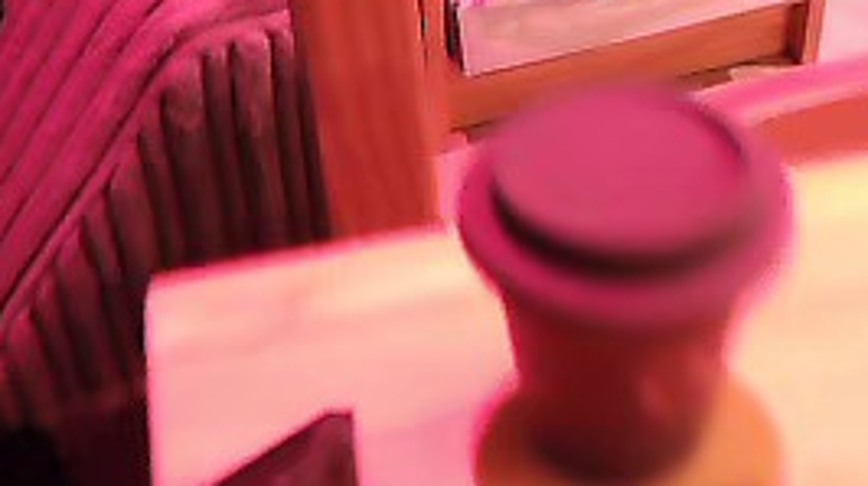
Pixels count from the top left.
Prompt: If something struck the cup on its right as seen in the photo, would the cup move toward the edge or the middle of the frame?
(1) the middle (2) the edge
Response: (1)

Prompt: To push the ribbed cushion at x=141, y=119 off the nearer of the photo's left and right edges, which side of it do I poke, left or right?
(1) right (2) left
Response: (1)

